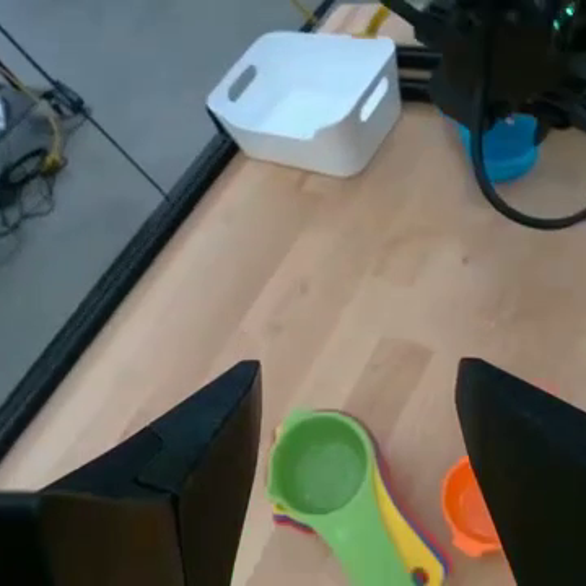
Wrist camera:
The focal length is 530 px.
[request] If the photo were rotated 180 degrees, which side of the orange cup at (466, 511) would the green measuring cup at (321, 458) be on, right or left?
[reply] right
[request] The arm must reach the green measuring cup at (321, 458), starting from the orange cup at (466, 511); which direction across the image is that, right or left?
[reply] left
